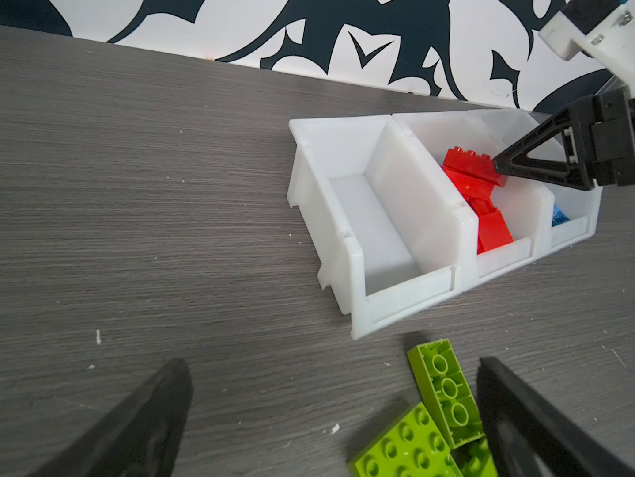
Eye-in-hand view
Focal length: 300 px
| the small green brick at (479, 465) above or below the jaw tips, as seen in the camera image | below |
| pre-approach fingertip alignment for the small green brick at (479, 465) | 10 cm to the right, then 14 cm down |
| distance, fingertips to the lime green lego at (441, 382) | 18 cm |
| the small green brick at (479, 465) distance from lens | 20 cm |
